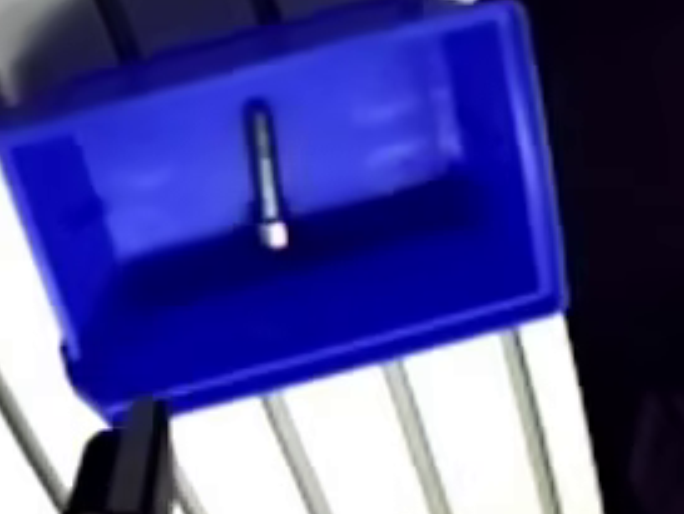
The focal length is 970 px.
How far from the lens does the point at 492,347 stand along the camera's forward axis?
39.2 cm

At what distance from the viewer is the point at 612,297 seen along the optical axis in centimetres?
146.6

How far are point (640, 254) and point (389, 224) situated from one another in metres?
1.18

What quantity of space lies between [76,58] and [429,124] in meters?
0.13

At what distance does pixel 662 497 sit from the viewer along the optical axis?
0.520 feet

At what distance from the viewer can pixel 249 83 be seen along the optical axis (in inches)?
13.21

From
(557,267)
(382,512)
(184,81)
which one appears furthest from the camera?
(382,512)

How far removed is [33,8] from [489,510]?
28.8 centimetres

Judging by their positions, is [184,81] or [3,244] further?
[3,244]

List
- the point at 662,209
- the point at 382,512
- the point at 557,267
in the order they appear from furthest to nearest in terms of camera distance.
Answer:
the point at 662,209, the point at 382,512, the point at 557,267

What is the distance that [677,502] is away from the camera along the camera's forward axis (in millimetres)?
152

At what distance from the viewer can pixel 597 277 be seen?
1.45m

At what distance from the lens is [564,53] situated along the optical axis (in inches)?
51.74

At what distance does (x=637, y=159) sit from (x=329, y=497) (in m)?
1.11

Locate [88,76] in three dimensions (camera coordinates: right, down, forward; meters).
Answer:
(-0.086, -0.063, 0.320)

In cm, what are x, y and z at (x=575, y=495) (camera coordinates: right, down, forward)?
(11.0, 11.0, 43.2)

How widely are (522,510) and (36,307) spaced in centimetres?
23.5

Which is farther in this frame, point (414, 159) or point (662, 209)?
point (662, 209)

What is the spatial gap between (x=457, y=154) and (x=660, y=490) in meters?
0.21

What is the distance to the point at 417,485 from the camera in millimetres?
412

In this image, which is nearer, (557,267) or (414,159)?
(557,267)

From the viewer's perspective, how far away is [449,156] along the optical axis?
35.8 cm

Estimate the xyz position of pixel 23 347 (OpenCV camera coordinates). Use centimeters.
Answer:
(-12.3, 3.5, 35.8)
